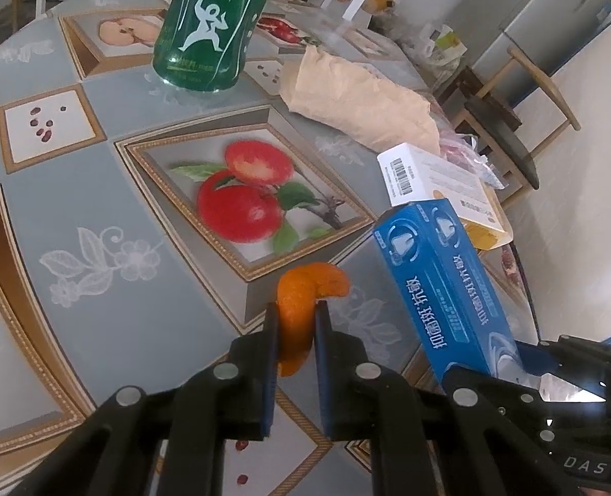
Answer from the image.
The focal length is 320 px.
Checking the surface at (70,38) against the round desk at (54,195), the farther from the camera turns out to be the surface at (70,38).
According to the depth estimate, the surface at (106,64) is 18.1cm from the camera.
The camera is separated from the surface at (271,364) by 8.5cm.
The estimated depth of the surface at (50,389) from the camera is 8.7cm.
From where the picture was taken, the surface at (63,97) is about 15.0cm away.
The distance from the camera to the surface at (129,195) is 14.7cm.
